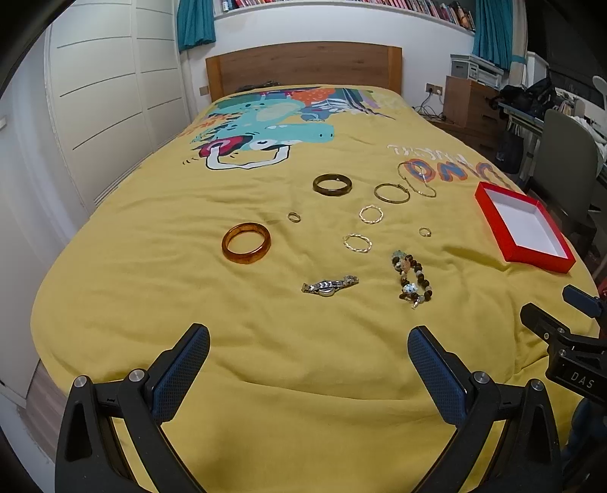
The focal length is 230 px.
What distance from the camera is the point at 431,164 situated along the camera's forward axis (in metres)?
0.518

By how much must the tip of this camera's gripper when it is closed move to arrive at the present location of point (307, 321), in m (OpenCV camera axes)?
(-0.001, 0.033, 0.115)

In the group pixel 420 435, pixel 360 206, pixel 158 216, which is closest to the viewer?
pixel 420 435

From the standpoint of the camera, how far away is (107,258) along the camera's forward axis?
0.340 m

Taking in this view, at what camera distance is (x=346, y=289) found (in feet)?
0.888

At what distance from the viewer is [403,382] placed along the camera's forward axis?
0.628ft

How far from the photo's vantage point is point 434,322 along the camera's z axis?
22.5cm

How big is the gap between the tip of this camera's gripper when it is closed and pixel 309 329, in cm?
11.6

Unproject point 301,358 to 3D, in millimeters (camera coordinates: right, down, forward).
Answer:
(-7, 99, 215)

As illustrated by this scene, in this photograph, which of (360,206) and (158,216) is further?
(158,216)

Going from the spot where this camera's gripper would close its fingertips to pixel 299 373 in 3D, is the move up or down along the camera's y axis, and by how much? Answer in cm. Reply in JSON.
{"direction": "down", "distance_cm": 7.4}

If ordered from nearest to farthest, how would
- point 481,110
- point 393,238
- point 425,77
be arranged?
point 393,238 → point 481,110 → point 425,77

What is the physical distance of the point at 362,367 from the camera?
0.204 metres

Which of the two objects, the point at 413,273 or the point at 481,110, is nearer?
the point at 413,273

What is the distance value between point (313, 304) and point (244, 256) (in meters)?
0.123

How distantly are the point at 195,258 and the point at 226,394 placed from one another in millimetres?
210

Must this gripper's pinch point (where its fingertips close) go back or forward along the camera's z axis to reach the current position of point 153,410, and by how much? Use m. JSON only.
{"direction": "back", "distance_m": 0.079}

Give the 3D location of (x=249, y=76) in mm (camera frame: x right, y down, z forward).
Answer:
(-467, -1447, 1389)

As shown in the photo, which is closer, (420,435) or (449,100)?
(420,435)

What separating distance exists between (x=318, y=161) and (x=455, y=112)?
1759mm

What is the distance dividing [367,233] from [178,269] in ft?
0.946

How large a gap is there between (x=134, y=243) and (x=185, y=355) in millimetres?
409

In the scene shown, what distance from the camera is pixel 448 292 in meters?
0.249

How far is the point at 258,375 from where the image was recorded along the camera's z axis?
0.204 meters

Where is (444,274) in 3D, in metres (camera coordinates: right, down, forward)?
(0.179, 0.021, 0.270)

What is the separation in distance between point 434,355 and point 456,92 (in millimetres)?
2150

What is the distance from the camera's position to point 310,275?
0.292 m
